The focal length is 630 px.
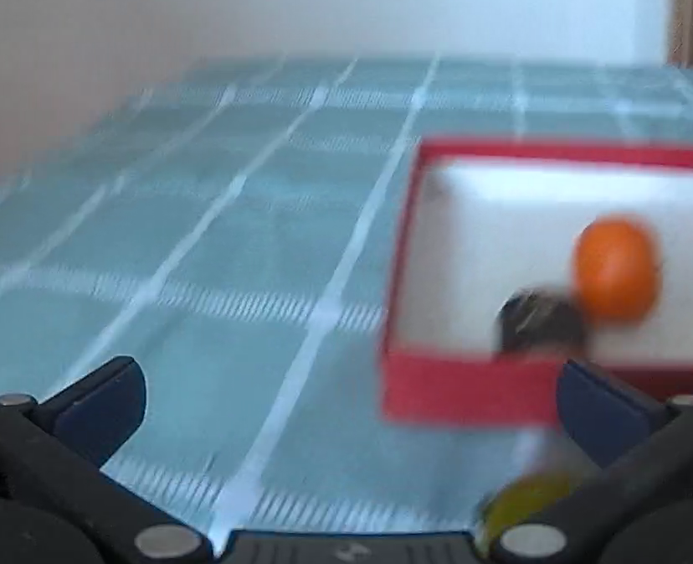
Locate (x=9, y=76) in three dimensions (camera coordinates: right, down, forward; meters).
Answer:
(-0.527, -0.305, 0.833)

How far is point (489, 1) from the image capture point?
0.821 meters

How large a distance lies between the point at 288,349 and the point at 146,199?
7.10 inches

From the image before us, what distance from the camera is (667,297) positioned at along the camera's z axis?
0.255 metres

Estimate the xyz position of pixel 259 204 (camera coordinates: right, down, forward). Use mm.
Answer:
(-51, -46, 364)

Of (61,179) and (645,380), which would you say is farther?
(61,179)

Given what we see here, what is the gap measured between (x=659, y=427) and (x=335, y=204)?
28.1 centimetres

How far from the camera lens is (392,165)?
1.339ft

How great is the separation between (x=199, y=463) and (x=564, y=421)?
0.403ft

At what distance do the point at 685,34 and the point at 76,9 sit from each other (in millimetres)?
896

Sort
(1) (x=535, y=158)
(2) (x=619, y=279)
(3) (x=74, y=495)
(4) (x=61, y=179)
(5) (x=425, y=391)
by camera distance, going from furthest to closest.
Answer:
(4) (x=61, y=179), (1) (x=535, y=158), (2) (x=619, y=279), (5) (x=425, y=391), (3) (x=74, y=495)

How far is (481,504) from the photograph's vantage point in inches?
7.10

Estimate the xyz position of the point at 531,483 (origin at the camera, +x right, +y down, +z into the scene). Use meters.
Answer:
(0.047, 0.053, 0.151)

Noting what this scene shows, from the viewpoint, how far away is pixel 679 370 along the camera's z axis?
0.564 feet

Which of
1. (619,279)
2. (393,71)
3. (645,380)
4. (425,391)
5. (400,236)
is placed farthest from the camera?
(393,71)

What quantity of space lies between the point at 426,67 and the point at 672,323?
47.0cm

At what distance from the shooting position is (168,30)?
823 millimetres

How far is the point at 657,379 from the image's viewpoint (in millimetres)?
174

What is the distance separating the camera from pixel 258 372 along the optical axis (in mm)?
241

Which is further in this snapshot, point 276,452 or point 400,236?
point 400,236

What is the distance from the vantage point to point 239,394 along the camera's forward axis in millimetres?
231

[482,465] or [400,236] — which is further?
[400,236]

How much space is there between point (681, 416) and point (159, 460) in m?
0.167
